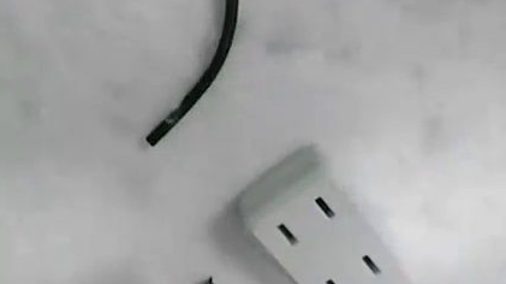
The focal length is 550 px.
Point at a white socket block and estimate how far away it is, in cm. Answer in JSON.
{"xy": [325, 238], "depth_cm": 16.2}
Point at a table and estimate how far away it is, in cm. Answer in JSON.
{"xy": [487, 52], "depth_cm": 14.1}
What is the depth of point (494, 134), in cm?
15.0
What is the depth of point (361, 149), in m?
0.152
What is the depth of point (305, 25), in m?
0.138
